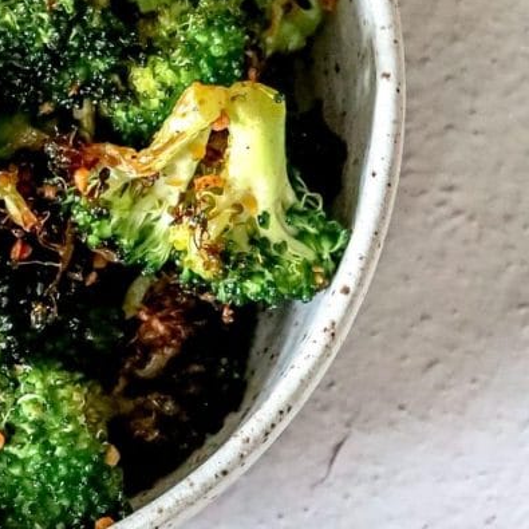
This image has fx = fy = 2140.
Looking at this photo, what's the depth of the roasted broccoli seen at (212, 200)? Answer in mm. No need to be exact. Reply in plain English. Its depth is about 381 mm.
Report the depth value at the spot at (23, 206). Answer in mm. No need to be exact. Reply in plain English. It's roughly 387 mm from the lens.
Please verify whether the lens is less than 700 mm from the spot at (172, 119). Return a boolean. True
Please tell me the depth of the spot at (358, 129) as seen from the camera. Answer in mm. No need to be exact. Reply in plain English. I'd estimate 398 mm.
What's the spatial distance between the spot at (358, 129) and the roasted broccoli seen at (212, 200)? Answer in mm. No need to be exact. Reply in plain English. Straight line: 35 mm.
How far away from the viewer does the spot at (296, 196) sit? Answer in mm. No need to be exact. Reply in plain English. Estimated at 389 mm.
In three-dimensional space, how far apart are the spot at (296, 196) and the spot at (172, 119)? Answer in mm. No need to be exact. Reply in plain English. Close to 30 mm.
